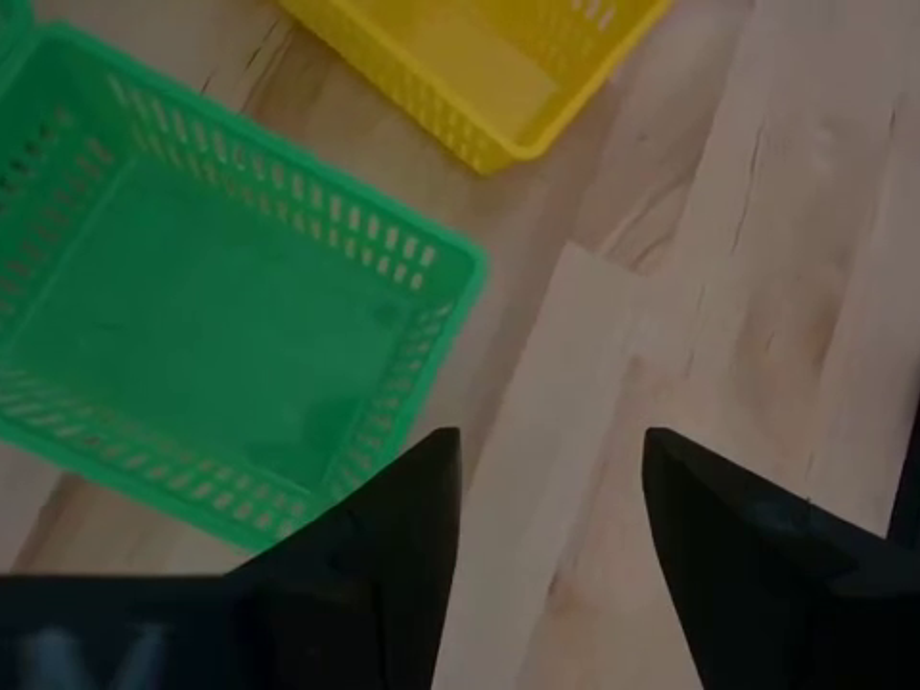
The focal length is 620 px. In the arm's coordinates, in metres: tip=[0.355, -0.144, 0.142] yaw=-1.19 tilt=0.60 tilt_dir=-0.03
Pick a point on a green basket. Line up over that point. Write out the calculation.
Green basket: at (177, 307)
Where the gripper would land: (436, 467)
Offset right in the picture ≈ -0.097 m
Offset up in the picture ≈ 0.057 m
Picture right, in the arm's axes = (cos(yaw), sin(yaw)) = (cos(-1.19), sin(-1.19)) = (0.372, -0.928)
Picture up, in the arm's axes = (-sin(yaw), cos(yaw)) = (0.928, 0.372)
Move = offset right × picture right + offset up × picture up = -0.097 × (0.372, -0.928) + 0.057 × (0.928, 0.372) = (0.017, 0.111) m
Goal = tip + move = (0.355, -0.144) + (0.017, 0.111) = (0.372, -0.033) m
Length of the move = √(0.017² + 0.111²) = 0.112 m
Lined up already (within 0.02 m)? 0.112 ≥ 0.02, so no
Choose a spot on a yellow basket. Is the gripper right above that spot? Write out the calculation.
Yellow basket: at (491, 68)
Where the gripper would land: (436, 467)
Offset right in the picture ≈ 0.018 m
Offset up in the picture ≈ 0.169 m
Picture right, in the arm's axes = (cos(yaw), sin(yaw)) = (cos(-1.19), sin(-1.19)) = (0.372, -0.928)
Picture up, in the arm's axes = (-sin(yaw), cos(yaw)) = (0.928, 0.372)
Move = offset right × picture right + offset up × picture up = 0.018 × (0.372, -0.928) + 0.169 × (0.928, 0.372) = (0.164, 0.046) m
Goal = tip + move = (0.355, -0.144) + (0.164, 0.046) = (0.519, -0.098) m
Length of the move = √(0.164² + 0.046²) = 0.170 m
Lined up (within 0.02 m)? 0.170 ≥ 0.02, so no
